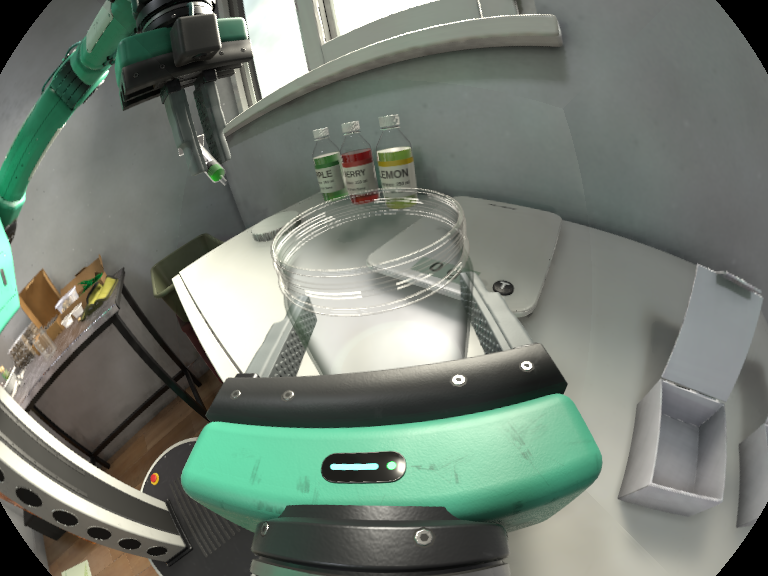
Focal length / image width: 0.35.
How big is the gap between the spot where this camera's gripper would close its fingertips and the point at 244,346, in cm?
14.8

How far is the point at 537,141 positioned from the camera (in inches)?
11.40

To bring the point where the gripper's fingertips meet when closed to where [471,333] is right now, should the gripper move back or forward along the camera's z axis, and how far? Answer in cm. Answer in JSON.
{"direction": "forward", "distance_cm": 2.7}

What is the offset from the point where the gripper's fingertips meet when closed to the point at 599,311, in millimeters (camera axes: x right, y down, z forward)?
(188, 14, 13)

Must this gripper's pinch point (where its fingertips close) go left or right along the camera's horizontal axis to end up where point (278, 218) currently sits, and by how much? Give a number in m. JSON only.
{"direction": "left", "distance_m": 0.193}

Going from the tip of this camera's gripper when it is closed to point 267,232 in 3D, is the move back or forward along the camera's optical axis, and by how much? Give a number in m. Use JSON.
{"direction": "forward", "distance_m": 0.236}

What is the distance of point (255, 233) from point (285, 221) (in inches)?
2.21

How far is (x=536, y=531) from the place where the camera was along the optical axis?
0.248 ft

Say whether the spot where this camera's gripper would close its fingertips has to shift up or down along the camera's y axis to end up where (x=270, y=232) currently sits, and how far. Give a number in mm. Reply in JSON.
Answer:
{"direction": "up", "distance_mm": 97}

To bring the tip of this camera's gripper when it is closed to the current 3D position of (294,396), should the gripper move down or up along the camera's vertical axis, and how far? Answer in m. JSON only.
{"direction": "down", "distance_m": 0.026}

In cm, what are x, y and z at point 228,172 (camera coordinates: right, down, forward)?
(-73.8, -54.8, 102.5)

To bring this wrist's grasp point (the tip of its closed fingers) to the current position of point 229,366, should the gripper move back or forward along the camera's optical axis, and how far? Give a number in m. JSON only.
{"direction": "forward", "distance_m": 0.037}

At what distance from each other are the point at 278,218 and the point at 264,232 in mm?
57

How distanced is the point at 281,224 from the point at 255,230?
0.178 ft

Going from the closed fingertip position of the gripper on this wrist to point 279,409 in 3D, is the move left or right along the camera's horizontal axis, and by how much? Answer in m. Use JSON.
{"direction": "left", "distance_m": 0.031}

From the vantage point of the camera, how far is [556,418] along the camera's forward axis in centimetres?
4.8

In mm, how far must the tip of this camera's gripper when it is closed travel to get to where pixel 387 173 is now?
278

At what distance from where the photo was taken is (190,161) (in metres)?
0.151

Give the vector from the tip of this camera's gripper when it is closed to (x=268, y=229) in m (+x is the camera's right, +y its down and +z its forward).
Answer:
(-0.195, -0.104, 0.244)

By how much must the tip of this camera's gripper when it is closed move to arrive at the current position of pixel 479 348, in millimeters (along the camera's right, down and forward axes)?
(68, 37, 15)
